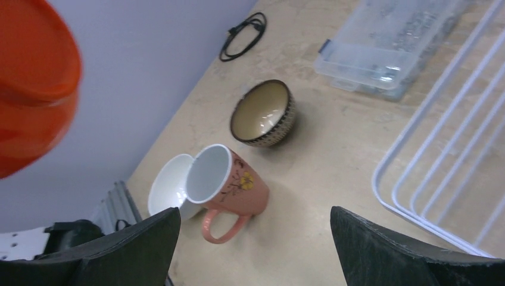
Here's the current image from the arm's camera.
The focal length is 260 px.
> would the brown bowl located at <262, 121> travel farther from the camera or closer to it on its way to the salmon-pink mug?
Closer.
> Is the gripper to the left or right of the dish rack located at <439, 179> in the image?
Left.
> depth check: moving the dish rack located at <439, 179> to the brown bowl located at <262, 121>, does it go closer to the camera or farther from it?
Farther.
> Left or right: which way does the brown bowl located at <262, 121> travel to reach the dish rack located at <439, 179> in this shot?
Right.
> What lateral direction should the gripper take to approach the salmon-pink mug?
Left.
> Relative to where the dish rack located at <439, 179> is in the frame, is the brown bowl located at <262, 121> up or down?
Up.
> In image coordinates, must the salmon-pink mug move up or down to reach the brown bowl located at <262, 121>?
Up.
